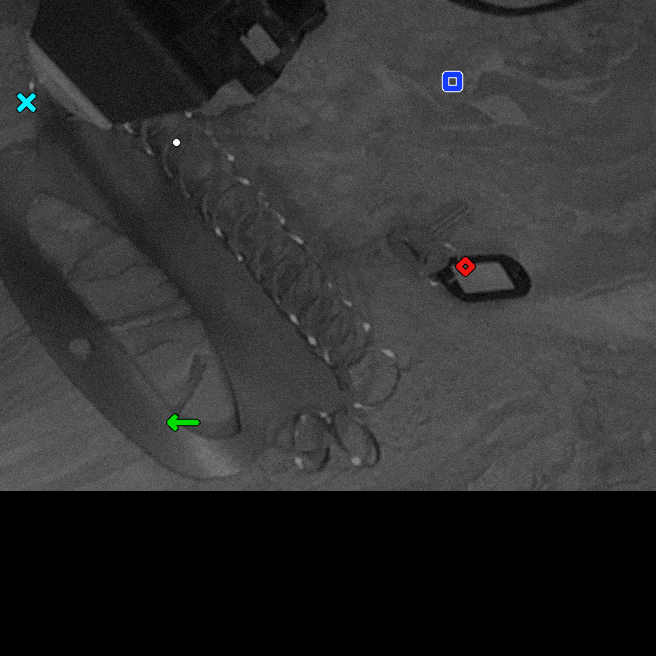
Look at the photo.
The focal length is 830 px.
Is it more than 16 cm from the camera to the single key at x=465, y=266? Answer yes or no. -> Yes.
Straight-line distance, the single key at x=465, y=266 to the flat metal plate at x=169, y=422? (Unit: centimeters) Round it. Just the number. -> 15
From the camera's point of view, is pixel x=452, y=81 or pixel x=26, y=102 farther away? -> pixel x=452, y=81
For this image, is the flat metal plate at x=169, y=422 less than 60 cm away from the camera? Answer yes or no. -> Yes.
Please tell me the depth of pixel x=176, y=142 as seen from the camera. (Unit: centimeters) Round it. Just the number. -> 31
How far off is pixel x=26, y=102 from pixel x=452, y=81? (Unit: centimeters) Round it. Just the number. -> 21
